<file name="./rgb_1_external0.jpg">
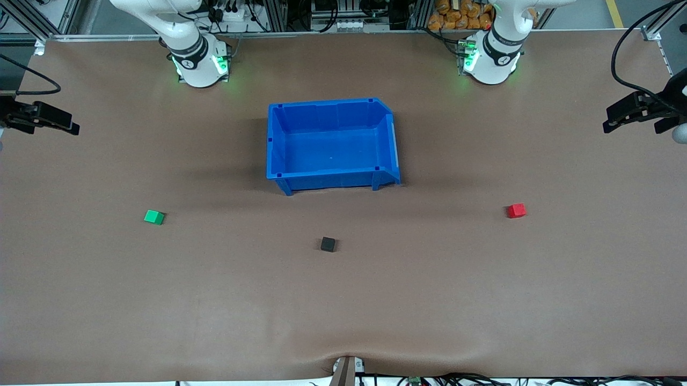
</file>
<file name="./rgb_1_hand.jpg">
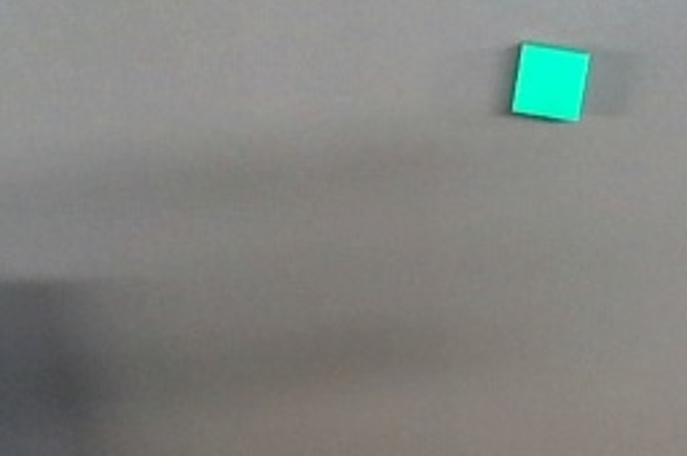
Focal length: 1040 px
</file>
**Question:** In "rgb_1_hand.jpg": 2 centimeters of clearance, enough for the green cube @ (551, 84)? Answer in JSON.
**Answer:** {"value": false}

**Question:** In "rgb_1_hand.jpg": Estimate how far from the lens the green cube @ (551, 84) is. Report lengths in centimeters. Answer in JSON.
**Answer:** {"value_cm": 53.8}

